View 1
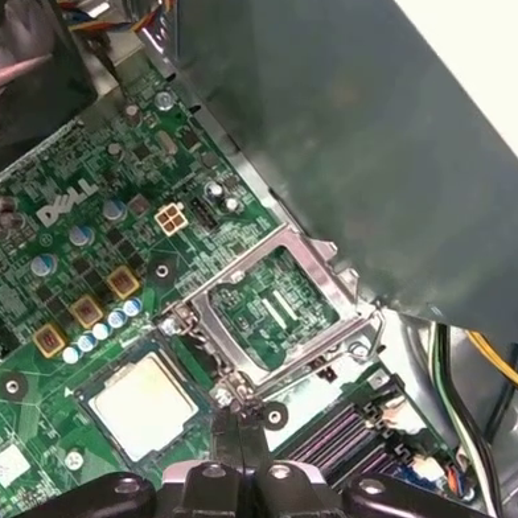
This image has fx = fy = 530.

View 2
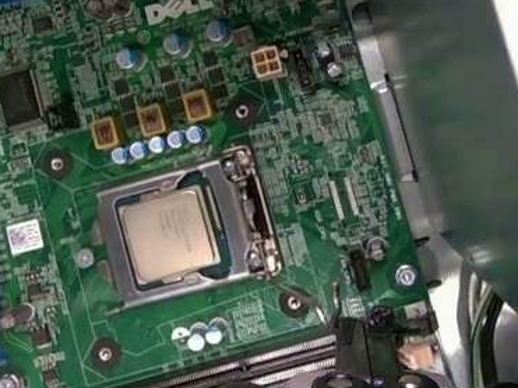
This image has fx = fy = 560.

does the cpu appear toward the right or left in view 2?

left

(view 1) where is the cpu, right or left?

left

